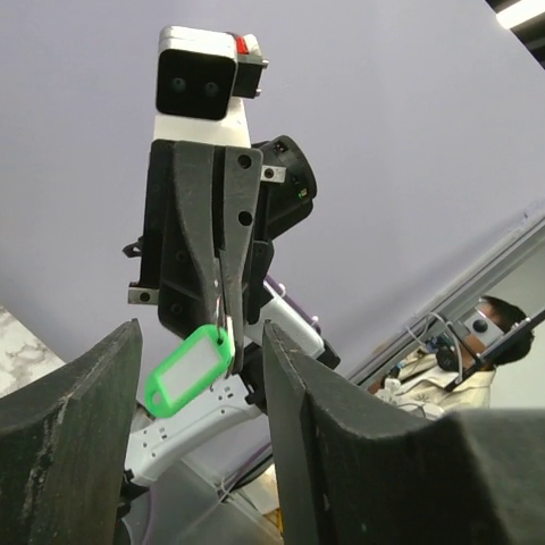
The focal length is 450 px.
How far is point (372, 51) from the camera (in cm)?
70.0
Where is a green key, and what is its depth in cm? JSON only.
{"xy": [186, 371], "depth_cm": 18.0}
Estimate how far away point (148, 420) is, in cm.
94.4
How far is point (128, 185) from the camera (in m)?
0.822
